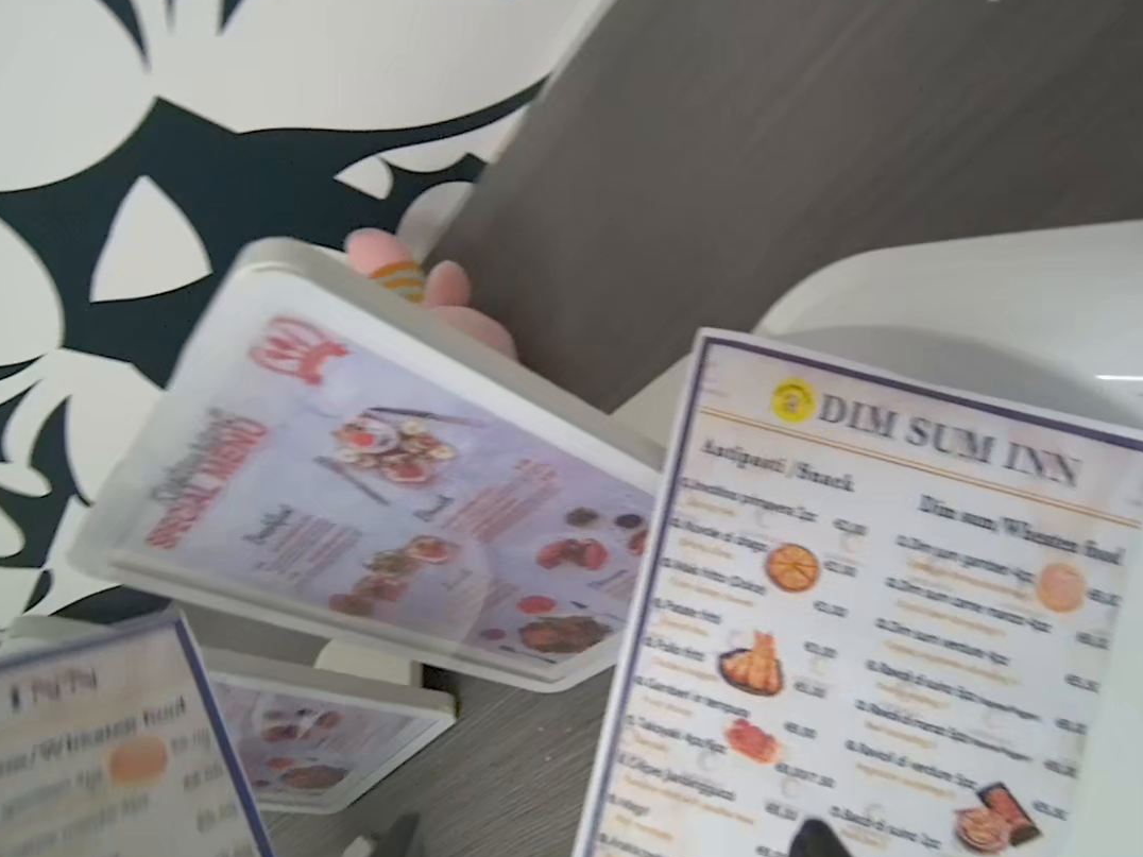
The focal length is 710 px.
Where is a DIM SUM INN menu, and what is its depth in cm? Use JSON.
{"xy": [863, 662], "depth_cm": 21.9}
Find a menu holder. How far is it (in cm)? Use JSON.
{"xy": [360, 480], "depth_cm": 21.8}
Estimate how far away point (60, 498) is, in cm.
65.9
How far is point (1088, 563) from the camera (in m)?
0.212
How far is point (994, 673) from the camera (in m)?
0.216
